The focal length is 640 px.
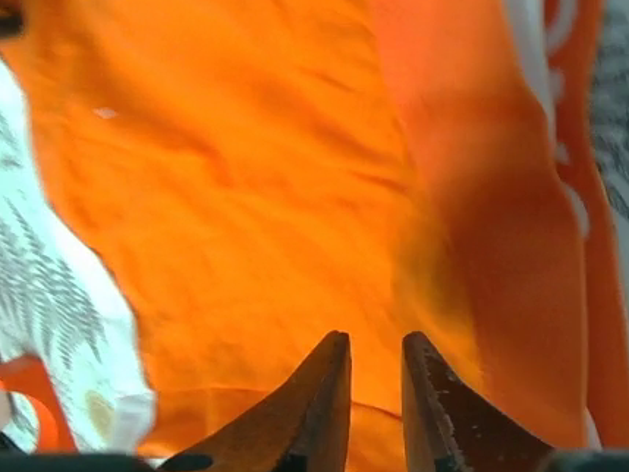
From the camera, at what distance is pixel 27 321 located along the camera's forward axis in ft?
1.251

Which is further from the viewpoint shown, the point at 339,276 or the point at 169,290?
the point at 169,290

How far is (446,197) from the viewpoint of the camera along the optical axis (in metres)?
0.139

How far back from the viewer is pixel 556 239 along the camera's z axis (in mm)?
127

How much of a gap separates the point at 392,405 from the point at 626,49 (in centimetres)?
11.2

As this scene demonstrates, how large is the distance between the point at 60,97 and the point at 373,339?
0.130 meters

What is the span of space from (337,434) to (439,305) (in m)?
0.045

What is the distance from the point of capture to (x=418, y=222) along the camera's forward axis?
154 millimetres

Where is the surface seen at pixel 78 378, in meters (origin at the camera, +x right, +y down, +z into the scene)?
(-0.128, 0.079, 0.358)

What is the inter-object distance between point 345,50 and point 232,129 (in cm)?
4.6

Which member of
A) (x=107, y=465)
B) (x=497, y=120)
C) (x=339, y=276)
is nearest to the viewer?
(x=107, y=465)

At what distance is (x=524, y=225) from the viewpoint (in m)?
0.130

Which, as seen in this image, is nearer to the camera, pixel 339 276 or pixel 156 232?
pixel 339 276

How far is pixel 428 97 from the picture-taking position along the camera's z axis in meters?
0.131

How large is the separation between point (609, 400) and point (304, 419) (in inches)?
3.11

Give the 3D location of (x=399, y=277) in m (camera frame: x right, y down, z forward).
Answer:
(0.022, 0.011, 0.163)

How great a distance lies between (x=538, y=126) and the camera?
0.121 meters

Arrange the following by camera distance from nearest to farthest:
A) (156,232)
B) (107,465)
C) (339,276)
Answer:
(107,465) < (339,276) < (156,232)

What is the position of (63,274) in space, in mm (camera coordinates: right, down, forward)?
(-121, 19, 321)

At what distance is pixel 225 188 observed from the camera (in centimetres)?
19.2

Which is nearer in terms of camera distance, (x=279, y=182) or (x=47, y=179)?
(x=279, y=182)

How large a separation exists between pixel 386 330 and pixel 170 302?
0.287 ft

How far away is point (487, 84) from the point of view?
123 millimetres
